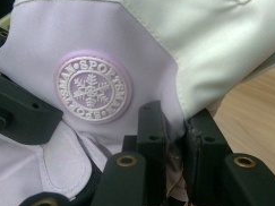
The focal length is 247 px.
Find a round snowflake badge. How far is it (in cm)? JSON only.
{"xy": [93, 90], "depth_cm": 9.4}
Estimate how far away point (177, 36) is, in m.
0.087
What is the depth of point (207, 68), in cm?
8.8
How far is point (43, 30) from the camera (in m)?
0.087
